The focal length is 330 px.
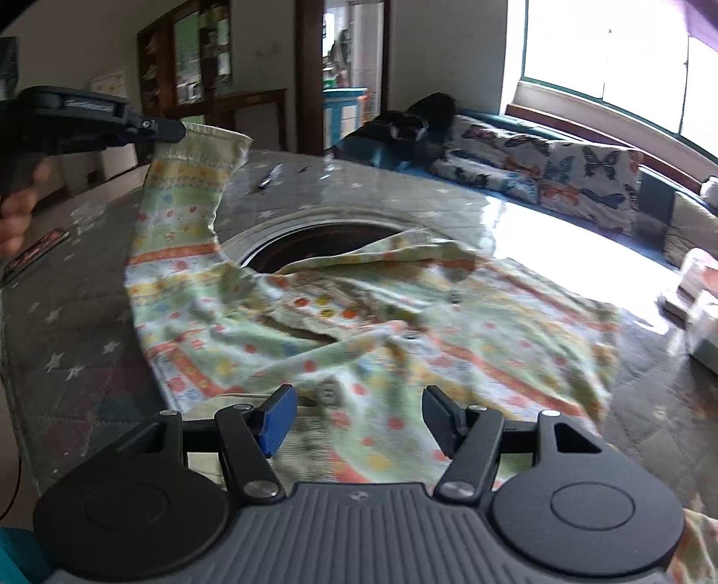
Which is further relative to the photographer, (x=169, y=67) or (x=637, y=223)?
(x=169, y=67)

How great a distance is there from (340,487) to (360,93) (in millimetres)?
3923

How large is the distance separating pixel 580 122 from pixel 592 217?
106.3 cm

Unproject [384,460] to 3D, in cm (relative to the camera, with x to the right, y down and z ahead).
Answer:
(1.4, 7.9, 16.6)

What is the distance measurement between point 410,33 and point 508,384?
229.5cm

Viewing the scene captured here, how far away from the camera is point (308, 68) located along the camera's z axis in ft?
6.983

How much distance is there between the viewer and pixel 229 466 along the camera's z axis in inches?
2.47

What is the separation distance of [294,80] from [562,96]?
2079mm

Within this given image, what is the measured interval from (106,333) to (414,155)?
153.1 centimetres

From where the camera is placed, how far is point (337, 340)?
0.807ft

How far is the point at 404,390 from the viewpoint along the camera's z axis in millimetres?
205

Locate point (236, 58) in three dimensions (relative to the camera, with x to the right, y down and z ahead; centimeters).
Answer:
(-112.8, -233.7, 228.2)

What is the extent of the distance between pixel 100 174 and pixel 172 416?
188.17 inches

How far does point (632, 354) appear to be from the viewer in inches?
9.54

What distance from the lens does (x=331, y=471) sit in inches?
6.24

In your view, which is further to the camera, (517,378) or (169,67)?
(169,67)

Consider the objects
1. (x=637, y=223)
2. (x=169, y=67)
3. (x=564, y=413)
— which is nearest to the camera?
(x=564, y=413)

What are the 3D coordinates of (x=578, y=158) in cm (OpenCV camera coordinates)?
(114.7, -79.8, 132.8)

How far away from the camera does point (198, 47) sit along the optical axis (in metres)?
2.436

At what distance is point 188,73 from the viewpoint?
3.296 meters

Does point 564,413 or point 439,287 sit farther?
point 439,287

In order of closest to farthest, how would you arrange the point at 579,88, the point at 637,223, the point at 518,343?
the point at 518,343 → the point at 637,223 → the point at 579,88

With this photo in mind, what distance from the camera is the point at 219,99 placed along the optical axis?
209.8 cm
